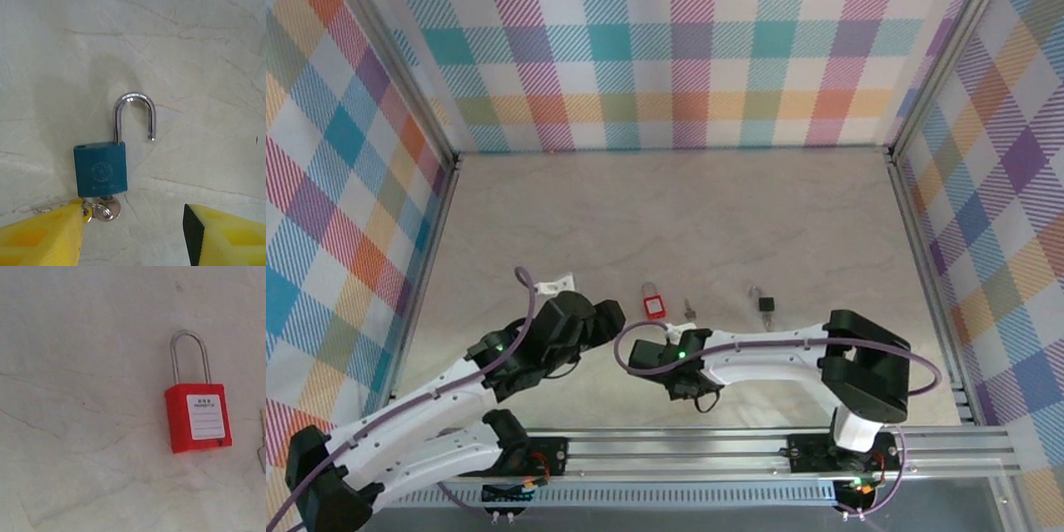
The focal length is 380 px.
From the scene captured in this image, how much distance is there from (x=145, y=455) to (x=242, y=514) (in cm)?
8.9

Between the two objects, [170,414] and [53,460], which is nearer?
[53,460]

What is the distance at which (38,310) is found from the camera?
24.6cm

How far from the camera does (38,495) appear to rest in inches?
8.64

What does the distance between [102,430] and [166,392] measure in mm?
53

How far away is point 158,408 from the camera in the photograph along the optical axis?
0.864 feet

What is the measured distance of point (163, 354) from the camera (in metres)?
0.275

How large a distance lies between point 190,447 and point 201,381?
0.061m

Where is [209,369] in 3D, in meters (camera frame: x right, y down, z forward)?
(0.057, -0.022, 0.280)

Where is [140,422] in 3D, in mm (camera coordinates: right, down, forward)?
(5, 16, 255)

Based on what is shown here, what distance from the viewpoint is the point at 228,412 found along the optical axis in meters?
0.287

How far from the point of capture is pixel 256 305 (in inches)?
12.86

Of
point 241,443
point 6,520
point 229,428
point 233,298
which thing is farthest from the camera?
point 233,298

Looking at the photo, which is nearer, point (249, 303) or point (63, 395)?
point (63, 395)

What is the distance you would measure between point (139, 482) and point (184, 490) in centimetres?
3.4

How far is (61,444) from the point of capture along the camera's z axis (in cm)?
23.2

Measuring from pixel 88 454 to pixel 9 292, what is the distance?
0.351 feet

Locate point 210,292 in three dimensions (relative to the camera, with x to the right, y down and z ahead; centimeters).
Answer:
(6.3, -8.6, 30.7)

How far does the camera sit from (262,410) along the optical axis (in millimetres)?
301

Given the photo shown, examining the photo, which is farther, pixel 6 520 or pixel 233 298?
pixel 233 298

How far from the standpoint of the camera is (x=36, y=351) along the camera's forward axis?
0.239m

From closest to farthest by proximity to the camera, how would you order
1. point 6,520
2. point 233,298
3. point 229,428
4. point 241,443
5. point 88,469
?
point 6,520 < point 88,469 < point 229,428 < point 241,443 < point 233,298

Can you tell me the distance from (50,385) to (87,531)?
8.9 centimetres
